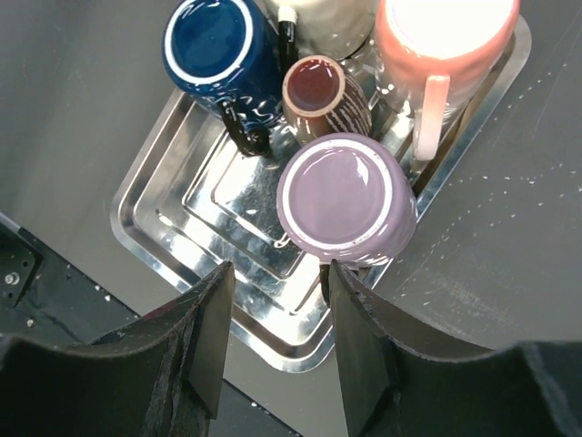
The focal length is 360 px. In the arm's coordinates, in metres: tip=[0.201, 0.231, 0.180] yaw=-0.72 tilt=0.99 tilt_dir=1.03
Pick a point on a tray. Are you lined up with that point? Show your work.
Tray: at (177, 238)
Where the gripper would land if lowered straight down: (316, 264)
Offset right in the image ≈ -0.155 m
Offset up in the image ≈ 0.021 m
Image right, in the arm's axes = (cos(yaw), sin(yaw)) = (cos(-0.72), sin(-0.72)) = (0.752, -0.659)
Image up, in the arm's axes = (-sin(yaw), cos(yaw)) = (0.659, 0.752)
Move = offset right × image right + offset up × image up = -0.155 × (0.752, -0.659) + 0.021 × (0.659, 0.752) = (-0.103, 0.118) m
Target = tip + move = (0.201, 0.231) + (-0.103, 0.118) = (0.098, 0.349) m
Length of the move = √((-0.103)² + 0.118²) = 0.157 m
Lined up (within 0.02 m)? 0.157 ≥ 0.02, so no
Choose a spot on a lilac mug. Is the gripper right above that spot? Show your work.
Lilac mug: at (344, 195)
Where the gripper would land if lowered straight down: (316, 264)
Offset right in the image ≈ 0.018 m
Offset up in the image ≈ 0.043 m
Image right, in the arm's axes = (cos(yaw), sin(yaw)) = (cos(-0.72), sin(-0.72)) = (0.752, -0.659)
Image up, in the arm's axes = (-sin(yaw), cos(yaw)) = (0.659, 0.752)
Move = offset right × image right + offset up × image up = 0.018 × (0.752, -0.659) + 0.043 × (0.659, 0.752) = (0.042, 0.020) m
Target = tip + move = (0.201, 0.231) + (0.042, 0.020) = (0.243, 0.251) m
Length of the move = √(0.042² + 0.020²) = 0.047 m
Lined up (within 0.02 m)? 0.047 ≥ 0.02, so no
